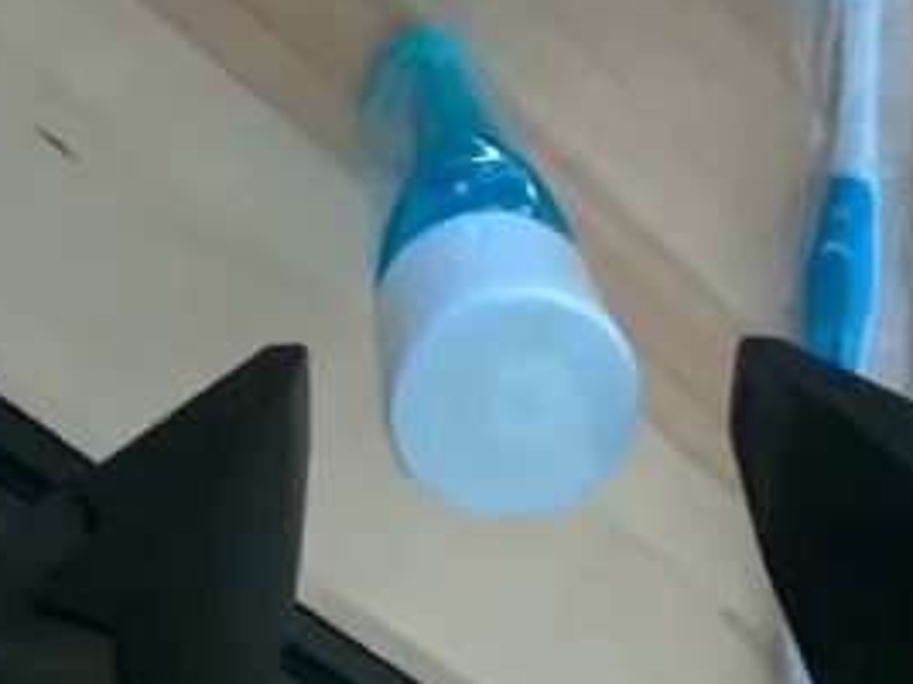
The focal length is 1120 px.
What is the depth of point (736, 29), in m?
0.19
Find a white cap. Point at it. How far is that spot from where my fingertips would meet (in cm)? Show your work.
Where the fingertips would meet: pixel (547, 398), depth ≈ 10.9 cm
White cap: pixel (480, 302), depth ≈ 9.8 cm
Forward = object depth - fingertip depth = 9.8 - 10.9 = -1.1 cm
Right of the fingertips ≈ -0.7 cm
Down from the fingertips ≈ -1.0 cm
Distance = sqrt(forward^2 + right^2 + down^2) = sqrt((-1.1)^2 + (-0.7)^2 + (-1.0)^2) = 1.6 cm
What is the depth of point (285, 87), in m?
0.18
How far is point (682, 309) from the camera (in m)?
0.20
